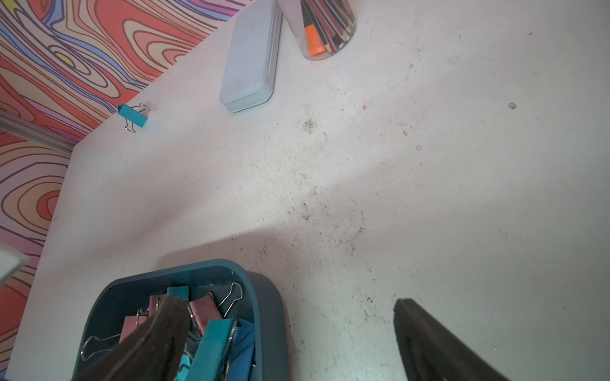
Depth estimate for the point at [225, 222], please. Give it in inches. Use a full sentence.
Measured from the camera, the point at [225, 222] is 11.7 inches away.
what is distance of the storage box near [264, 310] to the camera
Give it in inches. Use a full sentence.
The depth at the storage box near [264, 310] is 6.9 inches.
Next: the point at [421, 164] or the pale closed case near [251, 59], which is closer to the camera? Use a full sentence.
From the camera's viewpoint, the closer of the point at [421, 164] and the pale closed case near [251, 59] is the point at [421, 164].
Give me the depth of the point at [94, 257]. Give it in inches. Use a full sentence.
The point at [94, 257] appears at a camera distance of 16.4 inches.
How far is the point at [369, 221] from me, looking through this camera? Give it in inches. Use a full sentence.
From where the picture was taken, the point at [369, 221] is about 8.3 inches away.
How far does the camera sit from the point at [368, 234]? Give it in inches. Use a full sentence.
The point at [368, 234] appears at a camera distance of 8.2 inches.
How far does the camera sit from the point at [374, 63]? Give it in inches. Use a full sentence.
From where the picture was taken, the point at [374, 63] is about 10.6 inches away.
